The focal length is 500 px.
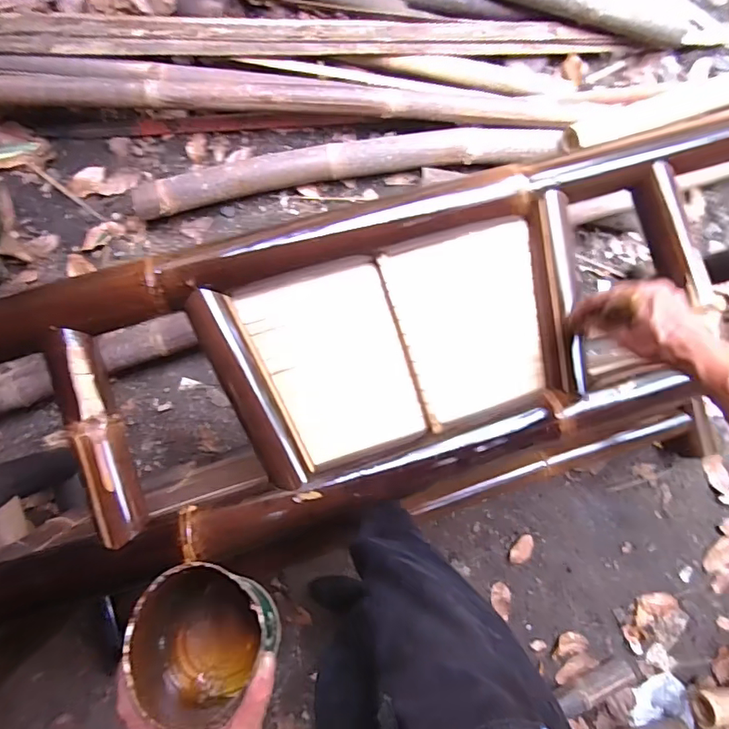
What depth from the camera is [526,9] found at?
3.618 ft

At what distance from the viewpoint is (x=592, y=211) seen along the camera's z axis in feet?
3.941

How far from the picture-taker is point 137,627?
1.179 ft

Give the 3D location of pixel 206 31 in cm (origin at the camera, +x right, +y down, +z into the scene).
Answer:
(-33.1, -69.9, 104.2)

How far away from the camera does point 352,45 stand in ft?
3.565

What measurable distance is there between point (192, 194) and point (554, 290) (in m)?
0.793

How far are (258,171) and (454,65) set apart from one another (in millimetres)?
539

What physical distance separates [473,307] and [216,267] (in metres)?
0.329

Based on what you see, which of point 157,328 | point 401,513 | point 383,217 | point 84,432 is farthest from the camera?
point 157,328

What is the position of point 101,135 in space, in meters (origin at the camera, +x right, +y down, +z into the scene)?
(-0.581, -0.505, 1.095)

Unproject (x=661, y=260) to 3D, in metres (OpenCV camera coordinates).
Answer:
(0.406, -0.143, 0.682)

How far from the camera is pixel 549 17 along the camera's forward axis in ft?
3.678

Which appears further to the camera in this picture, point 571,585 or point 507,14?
point 571,585

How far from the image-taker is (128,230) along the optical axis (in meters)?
1.120

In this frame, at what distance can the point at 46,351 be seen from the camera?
550 millimetres

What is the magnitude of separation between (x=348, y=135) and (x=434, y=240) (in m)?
0.636

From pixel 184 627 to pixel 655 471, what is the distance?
122.2 centimetres

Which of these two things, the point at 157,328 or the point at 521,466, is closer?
the point at 157,328

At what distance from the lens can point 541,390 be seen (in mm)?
634

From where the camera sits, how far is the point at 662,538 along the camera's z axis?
1263mm

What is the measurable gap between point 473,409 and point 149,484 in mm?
800

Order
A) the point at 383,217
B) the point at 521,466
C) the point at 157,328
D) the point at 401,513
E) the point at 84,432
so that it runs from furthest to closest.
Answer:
the point at 521,466 > the point at 157,328 > the point at 401,513 > the point at 383,217 > the point at 84,432
